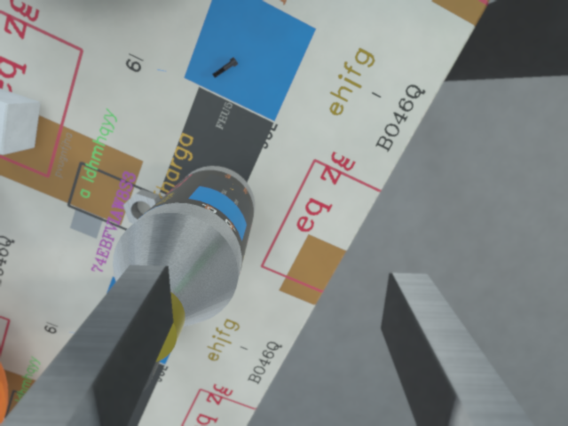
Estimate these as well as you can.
What's the camera's distance to the nut @ column 133, row 204?
Options: 0.299 m | 0.172 m
Answer:
0.299 m
What's the camera's distance to the bolt @ column 225, row 67?
Options: 0.496 m | 0.270 m
Answer:
0.270 m
What's the camera's distance to the bottle @ column 193, row 244?
Options: 0.177 m | 0.326 m
Answer:
0.177 m
What's the camera's distance to pixel column 5, row 100?
Options: 0.374 m | 0.814 m | 0.254 m | 0.552 m
Answer:
0.254 m
What's the camera's distance to pixel column 135, row 131?
Options: 0.051 m | 0.290 m | 0.162 m | 0.091 m
Answer:
0.290 m
What's the camera's distance to pixel column 322, row 386?
Options: 0.754 m | 2.377 m | 1.339 m
Answer:
1.339 m
Who is nearer to the camera, pixel column 567, row 199 or pixel column 552, row 406?
Options: pixel column 552, row 406 | pixel column 567, row 199
Answer:
pixel column 567, row 199
